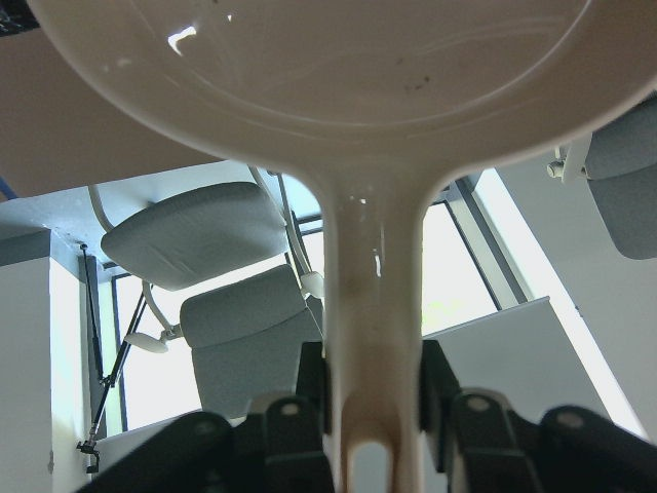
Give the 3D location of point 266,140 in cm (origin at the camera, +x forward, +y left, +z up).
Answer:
(15.5, 2.3, 3.4)

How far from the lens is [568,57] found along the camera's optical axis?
166mm

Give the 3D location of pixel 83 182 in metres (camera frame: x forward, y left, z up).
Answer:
(0.529, 0.279, 0.070)

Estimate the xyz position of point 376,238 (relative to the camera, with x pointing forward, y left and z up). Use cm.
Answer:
(13.5, -1.1, 0.2)

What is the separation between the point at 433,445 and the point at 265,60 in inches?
5.41

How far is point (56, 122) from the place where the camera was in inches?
17.78

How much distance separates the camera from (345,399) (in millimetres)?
133

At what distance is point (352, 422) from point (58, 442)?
169.4 centimetres

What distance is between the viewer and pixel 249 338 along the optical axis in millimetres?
1573

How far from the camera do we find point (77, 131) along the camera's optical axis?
468 millimetres

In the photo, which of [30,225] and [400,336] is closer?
[400,336]

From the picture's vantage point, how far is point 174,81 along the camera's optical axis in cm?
16.0

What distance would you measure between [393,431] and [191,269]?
1433 mm

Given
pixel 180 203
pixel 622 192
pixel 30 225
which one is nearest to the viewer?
pixel 180 203

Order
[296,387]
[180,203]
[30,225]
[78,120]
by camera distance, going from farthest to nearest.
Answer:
[30,225] > [180,203] > [78,120] > [296,387]

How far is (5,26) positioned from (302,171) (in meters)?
0.24

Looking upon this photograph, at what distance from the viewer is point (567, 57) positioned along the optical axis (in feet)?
0.54

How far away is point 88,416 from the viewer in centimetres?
170.5

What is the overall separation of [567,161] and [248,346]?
109.2cm

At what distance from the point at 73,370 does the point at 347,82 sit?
1.85 metres

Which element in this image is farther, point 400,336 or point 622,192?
point 622,192

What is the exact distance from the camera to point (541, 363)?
5.450ft

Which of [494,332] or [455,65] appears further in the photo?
[494,332]
